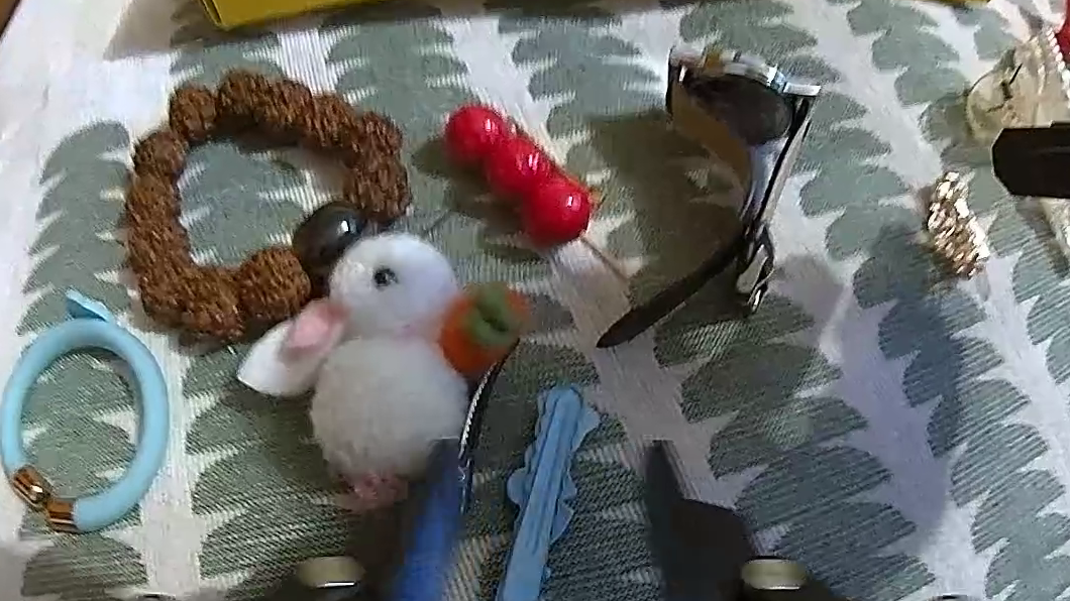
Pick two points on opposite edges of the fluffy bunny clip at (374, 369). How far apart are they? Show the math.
Real size ≈ 4.5 cm
Edges: (313, 432), (458, 286)
Size in pixels = sqrt((458 - 313)^2 + (432 - 286)^2) = 206 px
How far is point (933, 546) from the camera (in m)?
0.138
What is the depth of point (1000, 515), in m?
0.141
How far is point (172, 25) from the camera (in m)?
0.208
